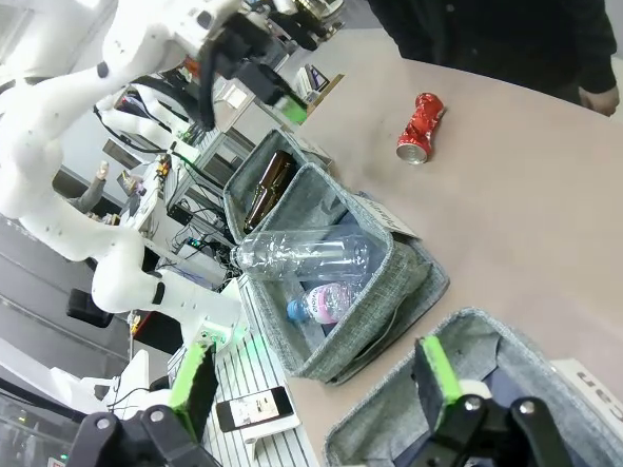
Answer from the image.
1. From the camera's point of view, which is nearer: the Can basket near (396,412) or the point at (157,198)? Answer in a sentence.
The Can basket near (396,412) is in front.
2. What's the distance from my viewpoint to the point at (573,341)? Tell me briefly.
Depth: 30.4 centimetres.
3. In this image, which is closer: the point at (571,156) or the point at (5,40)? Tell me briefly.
The point at (571,156), it seems.
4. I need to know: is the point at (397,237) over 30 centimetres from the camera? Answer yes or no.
yes
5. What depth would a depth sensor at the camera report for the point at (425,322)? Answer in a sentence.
It's about 45.0 centimetres away.
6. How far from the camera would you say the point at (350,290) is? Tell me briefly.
About 55.0 centimetres.
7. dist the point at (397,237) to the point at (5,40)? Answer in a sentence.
I'd say 387.3 centimetres.
